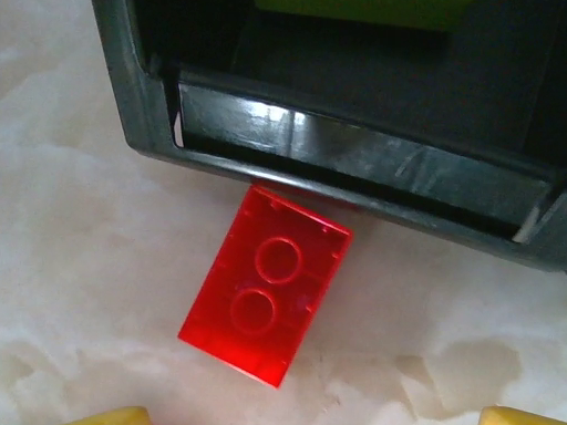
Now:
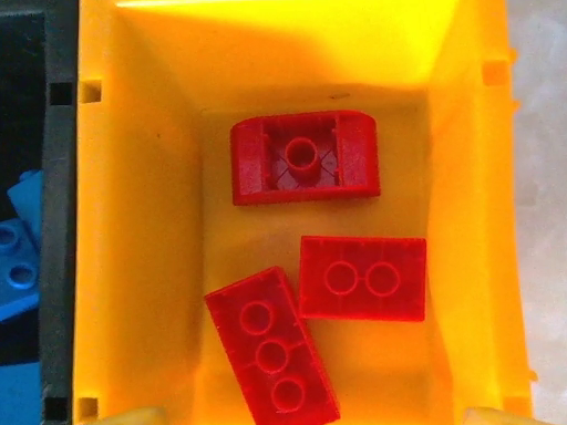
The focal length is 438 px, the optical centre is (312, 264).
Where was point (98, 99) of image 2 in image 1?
out of view
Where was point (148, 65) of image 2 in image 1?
out of view
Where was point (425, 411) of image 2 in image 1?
out of view
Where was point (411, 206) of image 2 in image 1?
out of view
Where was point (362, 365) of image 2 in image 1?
out of view
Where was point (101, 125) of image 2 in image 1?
out of view
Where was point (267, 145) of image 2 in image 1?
out of view
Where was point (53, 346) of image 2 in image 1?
out of view
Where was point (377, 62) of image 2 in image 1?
out of view
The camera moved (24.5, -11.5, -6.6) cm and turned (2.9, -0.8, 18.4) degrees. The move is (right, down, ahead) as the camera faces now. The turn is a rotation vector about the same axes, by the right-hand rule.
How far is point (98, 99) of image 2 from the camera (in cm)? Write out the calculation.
In image 1: out of view, so can't triangulate
Depth by eye ≈ 12.3 cm
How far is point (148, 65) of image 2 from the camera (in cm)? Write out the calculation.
In image 1: out of view, so can't triangulate
Depth by eye ≈ 14.1 cm
